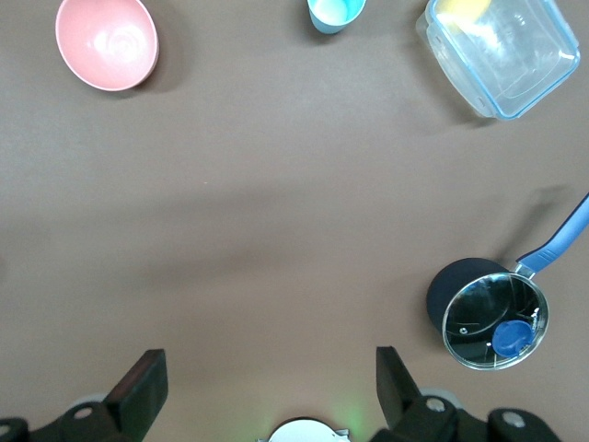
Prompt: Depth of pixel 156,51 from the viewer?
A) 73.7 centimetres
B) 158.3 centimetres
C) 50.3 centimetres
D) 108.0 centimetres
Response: C

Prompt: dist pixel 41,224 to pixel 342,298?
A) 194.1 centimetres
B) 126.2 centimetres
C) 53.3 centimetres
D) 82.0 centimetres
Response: C

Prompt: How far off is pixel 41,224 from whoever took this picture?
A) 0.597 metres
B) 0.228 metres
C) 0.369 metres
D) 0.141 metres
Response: A

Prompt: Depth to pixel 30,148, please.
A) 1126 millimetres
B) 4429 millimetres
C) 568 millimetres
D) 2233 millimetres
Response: C

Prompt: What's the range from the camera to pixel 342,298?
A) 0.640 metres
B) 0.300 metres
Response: A

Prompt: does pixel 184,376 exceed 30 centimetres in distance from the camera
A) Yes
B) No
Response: A

